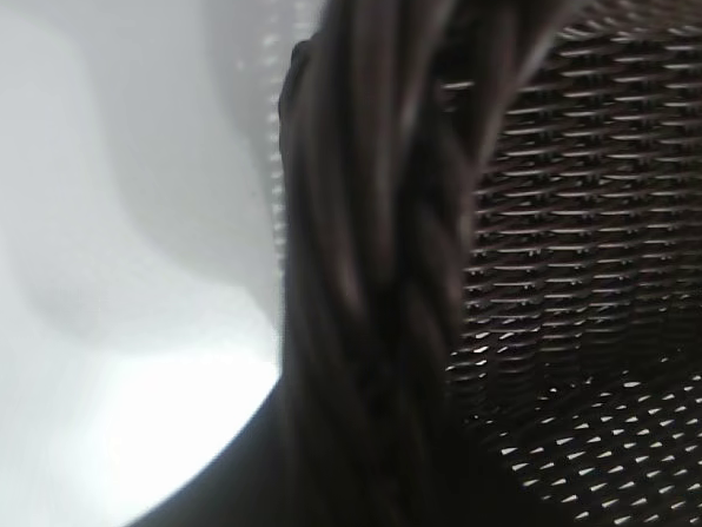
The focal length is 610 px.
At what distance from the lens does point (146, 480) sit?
0.231m

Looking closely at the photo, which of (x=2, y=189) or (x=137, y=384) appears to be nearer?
(x=2, y=189)

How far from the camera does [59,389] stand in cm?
20.7

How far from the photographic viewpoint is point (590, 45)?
0.188 meters

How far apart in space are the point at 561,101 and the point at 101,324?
0.541ft

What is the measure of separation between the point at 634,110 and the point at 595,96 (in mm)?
16

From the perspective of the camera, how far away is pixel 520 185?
196mm

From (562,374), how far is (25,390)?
0.187m

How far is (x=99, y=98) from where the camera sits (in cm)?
17.6

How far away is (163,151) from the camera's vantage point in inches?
7.36

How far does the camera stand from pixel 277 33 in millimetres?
183

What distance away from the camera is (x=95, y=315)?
0.201 meters

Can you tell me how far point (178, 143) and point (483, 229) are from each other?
10.0cm

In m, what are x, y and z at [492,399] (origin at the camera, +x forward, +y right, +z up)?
(0.217, 0.051, -0.048)

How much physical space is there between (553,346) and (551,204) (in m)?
0.054

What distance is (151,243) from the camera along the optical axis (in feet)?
0.645

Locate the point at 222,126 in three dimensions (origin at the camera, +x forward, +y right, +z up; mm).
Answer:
(189, -40, 43)

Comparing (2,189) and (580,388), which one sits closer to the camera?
(2,189)

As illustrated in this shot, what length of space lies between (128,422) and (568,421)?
15.6 centimetres

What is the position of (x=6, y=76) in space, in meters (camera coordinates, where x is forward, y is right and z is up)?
(0.167, -0.094, 0.051)
